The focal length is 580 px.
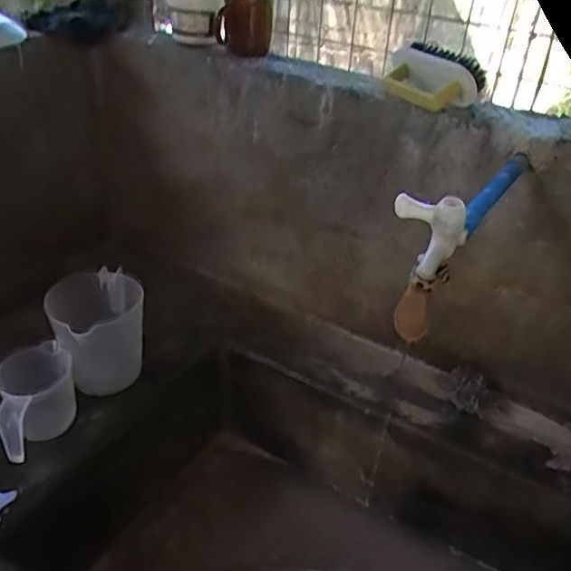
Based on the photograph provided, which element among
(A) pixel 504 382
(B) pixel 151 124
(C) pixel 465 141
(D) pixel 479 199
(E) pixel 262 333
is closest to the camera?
(D) pixel 479 199

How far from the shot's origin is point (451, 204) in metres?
0.523

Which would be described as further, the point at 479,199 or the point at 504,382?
the point at 504,382

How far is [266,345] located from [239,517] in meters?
0.275

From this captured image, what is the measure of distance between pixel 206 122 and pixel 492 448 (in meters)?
0.662

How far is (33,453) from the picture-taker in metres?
0.718

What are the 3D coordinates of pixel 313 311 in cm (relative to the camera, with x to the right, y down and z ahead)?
(4.7, 4.4, 96.9)

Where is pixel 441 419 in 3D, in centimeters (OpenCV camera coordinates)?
(22.2, 19.0, 81.3)

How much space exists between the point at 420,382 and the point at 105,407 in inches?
18.14

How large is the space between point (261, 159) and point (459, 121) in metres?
0.320

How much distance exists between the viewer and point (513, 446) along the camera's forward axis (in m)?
0.776

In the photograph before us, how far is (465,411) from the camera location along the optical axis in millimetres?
813

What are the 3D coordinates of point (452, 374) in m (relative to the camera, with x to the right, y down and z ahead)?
(0.247, 0.132, 0.844)

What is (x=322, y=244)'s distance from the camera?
35.95 inches

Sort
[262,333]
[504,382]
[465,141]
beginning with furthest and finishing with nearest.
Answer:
[262,333]
[504,382]
[465,141]

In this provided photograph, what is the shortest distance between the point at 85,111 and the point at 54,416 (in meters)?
0.531

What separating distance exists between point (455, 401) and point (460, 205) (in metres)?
0.393

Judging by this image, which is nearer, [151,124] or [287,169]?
[287,169]

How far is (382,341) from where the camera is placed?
0.940 metres

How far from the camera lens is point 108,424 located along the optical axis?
0.765 meters

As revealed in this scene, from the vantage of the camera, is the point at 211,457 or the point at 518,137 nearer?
the point at 518,137

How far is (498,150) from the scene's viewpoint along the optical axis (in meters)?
0.702

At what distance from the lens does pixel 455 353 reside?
87.0 cm
